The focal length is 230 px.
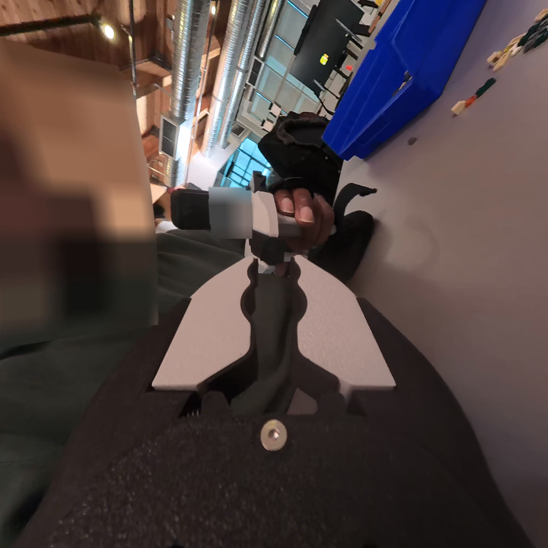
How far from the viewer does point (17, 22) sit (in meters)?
2.017

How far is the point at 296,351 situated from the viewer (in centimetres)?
7.3

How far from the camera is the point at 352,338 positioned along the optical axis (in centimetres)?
7.7

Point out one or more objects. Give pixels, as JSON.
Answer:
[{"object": "bin", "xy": [400, 74]}]

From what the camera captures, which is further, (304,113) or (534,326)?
(304,113)

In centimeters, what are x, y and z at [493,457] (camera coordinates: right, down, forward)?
(10.1, 8.4, 10.6)

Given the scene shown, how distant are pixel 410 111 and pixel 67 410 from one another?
578 millimetres

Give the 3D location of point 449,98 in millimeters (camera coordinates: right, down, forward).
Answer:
(232, -231, 303)

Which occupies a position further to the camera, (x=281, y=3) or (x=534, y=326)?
(x=281, y=3)

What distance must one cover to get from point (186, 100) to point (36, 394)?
448.8 cm

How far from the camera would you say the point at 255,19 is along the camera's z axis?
4450 mm

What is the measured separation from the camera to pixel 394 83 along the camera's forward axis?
0.522 m

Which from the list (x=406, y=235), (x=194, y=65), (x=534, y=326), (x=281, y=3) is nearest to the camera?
(x=534, y=326)

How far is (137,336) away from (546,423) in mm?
330

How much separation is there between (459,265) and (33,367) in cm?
40.0

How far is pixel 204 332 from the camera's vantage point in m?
0.079

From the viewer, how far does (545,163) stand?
0.150 metres

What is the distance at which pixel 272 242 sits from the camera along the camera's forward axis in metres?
0.157
